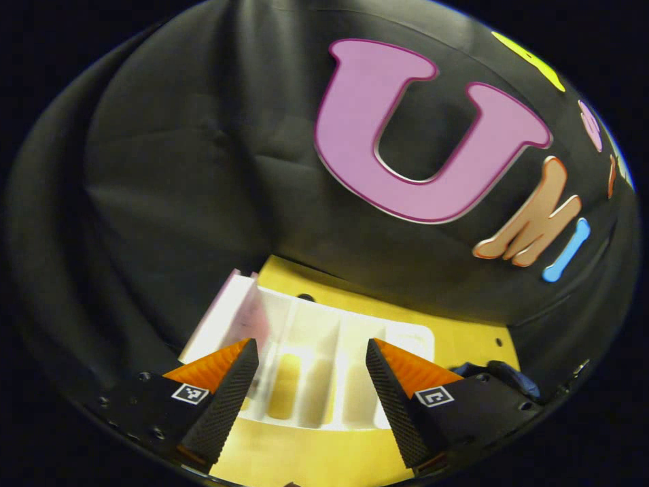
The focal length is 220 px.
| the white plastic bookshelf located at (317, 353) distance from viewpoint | 40.5 centimetres |
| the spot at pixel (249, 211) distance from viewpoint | 44.9 centimetres |
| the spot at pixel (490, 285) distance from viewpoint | 46.2 centimetres |
